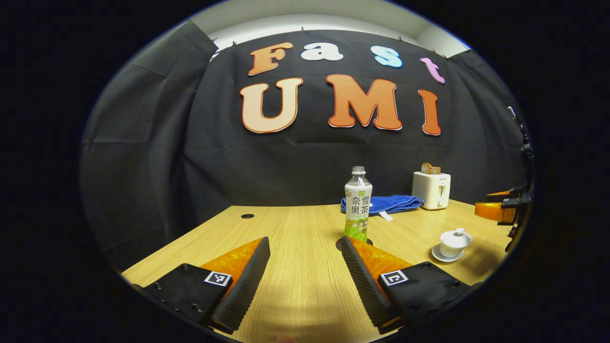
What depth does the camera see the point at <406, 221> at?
I'd estimate 44.1 cm.

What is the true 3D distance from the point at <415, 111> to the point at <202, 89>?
They're about 124.7 cm apart.

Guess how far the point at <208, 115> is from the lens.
About 65.9 cm.

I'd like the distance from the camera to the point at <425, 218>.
Depth: 42.5 cm.

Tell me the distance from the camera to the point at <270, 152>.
Depth: 70.2 cm.

